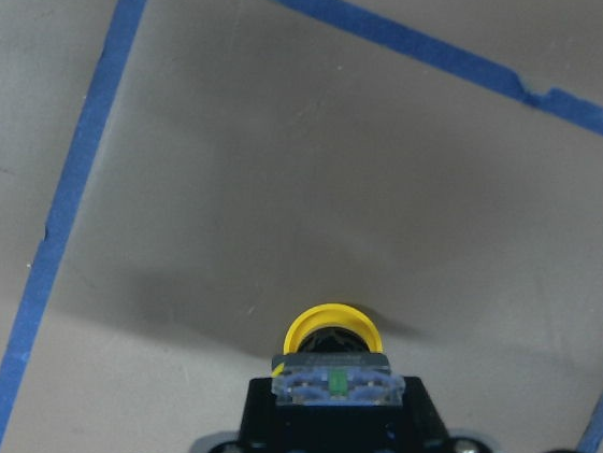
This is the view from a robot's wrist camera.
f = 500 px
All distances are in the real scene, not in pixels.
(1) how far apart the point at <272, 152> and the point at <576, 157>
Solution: 121 mm.
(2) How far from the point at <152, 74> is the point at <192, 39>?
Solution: 21 mm.
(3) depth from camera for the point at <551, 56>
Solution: 195 mm.
